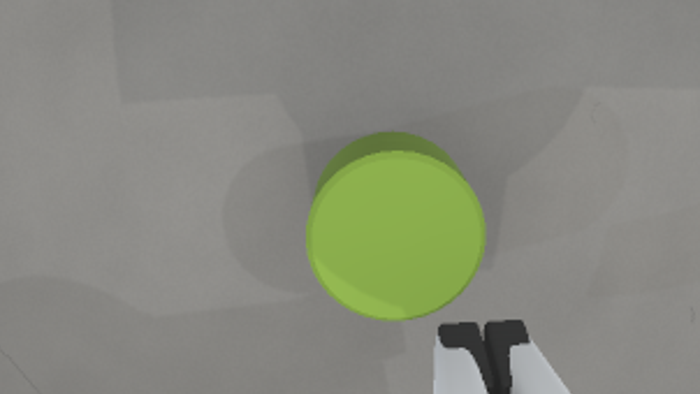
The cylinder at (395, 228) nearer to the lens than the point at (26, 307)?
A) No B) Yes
B)
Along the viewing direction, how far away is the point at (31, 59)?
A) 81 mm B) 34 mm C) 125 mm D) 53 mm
C)
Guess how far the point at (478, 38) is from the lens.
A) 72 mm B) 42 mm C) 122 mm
C)
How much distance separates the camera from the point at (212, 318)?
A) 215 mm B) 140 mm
B)
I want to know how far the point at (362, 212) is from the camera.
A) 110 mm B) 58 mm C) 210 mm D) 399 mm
A)
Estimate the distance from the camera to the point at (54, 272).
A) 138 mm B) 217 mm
A)
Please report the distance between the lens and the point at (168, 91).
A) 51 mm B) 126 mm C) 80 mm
B)
